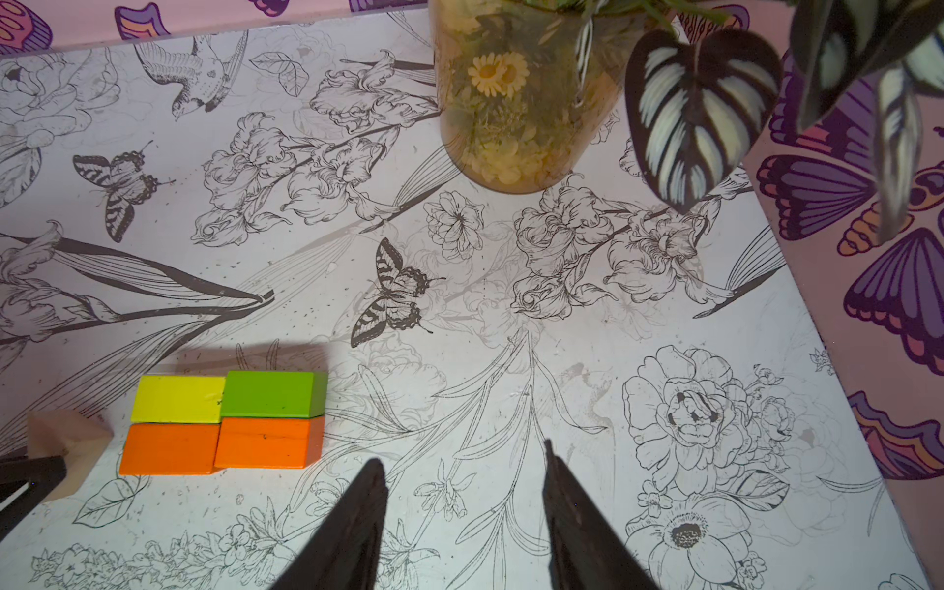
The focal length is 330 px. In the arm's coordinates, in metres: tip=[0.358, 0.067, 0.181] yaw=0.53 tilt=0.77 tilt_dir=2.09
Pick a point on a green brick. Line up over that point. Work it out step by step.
Green brick: pixel (260, 394)
Spot straight below the gripper: (462, 430)
Offset right in the image ≈ -0.143 m
Offset up in the image ≈ 0.023 m
Image right, in the arm's axes = (cos(yaw), sin(yaw)) = (cos(0.53), sin(0.53)) = (0.863, 0.506)
Image up, in the arm's axes = (-sin(yaw), cos(yaw)) = (-0.506, 0.863)
Move = offset right * image right + offset up * image up = -0.143 * (0.863, 0.506) + 0.023 * (-0.506, 0.863) = (-0.135, -0.053) m
Goal = tip + move = (0.358, 0.067) + (-0.135, -0.053) = (0.223, 0.014) m
Distance to move = sqrt((-0.135)^2 + (-0.053)^2) = 0.145 m
Lined up to begin with (within 0.02 m)? 0.145 >= 0.02, so no
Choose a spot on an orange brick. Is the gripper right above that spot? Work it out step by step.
Orange brick: pixel (260, 443)
Spot straight below the gripper: (462, 430)
Offset right in the image ≈ -0.137 m
Offset up in the image ≈ -0.007 m
Image right, in the arm's axes = (cos(yaw), sin(yaw)) = (cos(0.53), sin(0.53)) = (0.863, 0.506)
Image up, in the arm's axes = (-sin(yaw), cos(yaw)) = (-0.506, 0.863)
Move = offset right * image right + offset up * image up = -0.137 * (0.863, 0.506) + (-0.007) * (-0.506, 0.863) = (-0.115, -0.075) m
Goal = tip + move = (0.358, 0.067) + (-0.115, -0.075) = (0.243, -0.008) m
Distance to move = sqrt((-0.115)^2 + (-0.075)^2) = 0.137 m
Lined up (within 0.02 m)? 0.137 >= 0.02, so no
